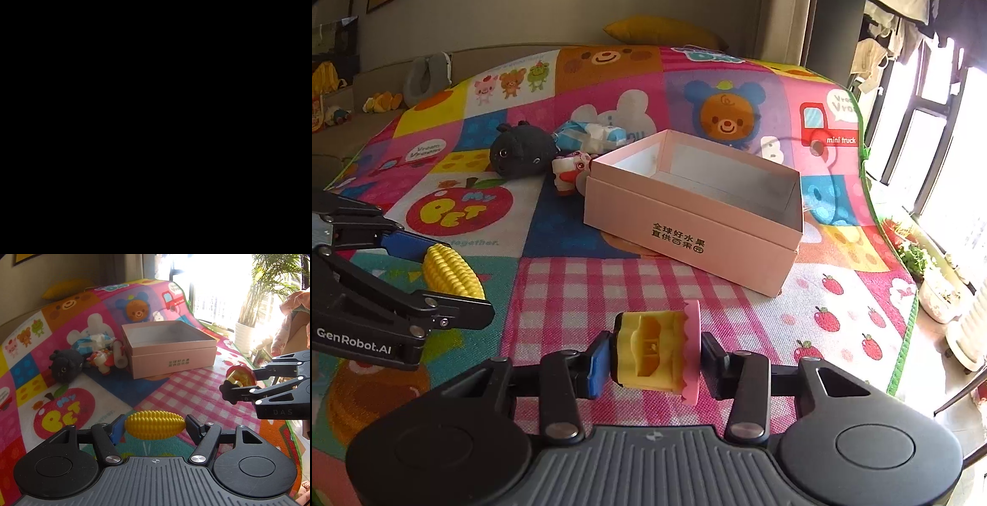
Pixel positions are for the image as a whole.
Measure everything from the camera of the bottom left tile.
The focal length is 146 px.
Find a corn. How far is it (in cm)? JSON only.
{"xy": [155, 425], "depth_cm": 12.6}
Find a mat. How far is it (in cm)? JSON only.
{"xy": [58, 394], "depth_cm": 25.3}
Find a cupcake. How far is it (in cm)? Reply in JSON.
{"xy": [241, 377], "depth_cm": 17.4}
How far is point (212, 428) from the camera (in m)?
0.093
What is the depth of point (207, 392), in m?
0.259
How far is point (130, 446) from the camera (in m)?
0.174
